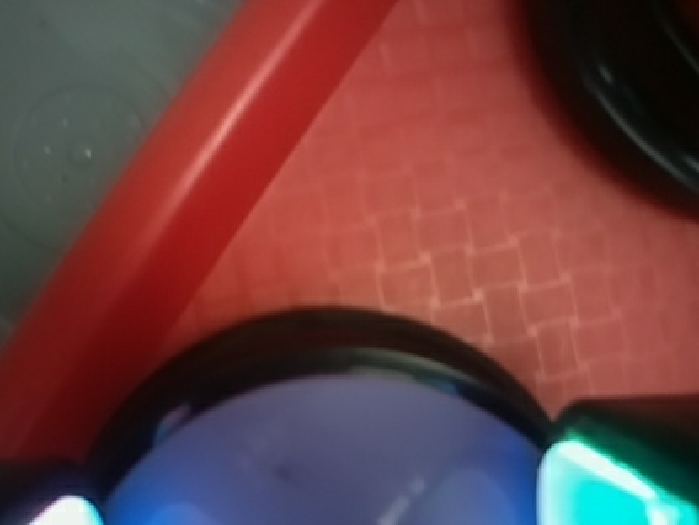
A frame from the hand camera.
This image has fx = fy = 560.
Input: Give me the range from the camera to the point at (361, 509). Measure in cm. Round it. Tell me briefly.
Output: From the viewpoint of this photo, the point at (361, 509) is 6 cm away.
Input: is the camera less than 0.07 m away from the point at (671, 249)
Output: No.
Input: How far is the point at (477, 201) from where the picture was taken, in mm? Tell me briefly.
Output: Relative to the camera, the point at (477, 201) sits at a depth of 100 mm.
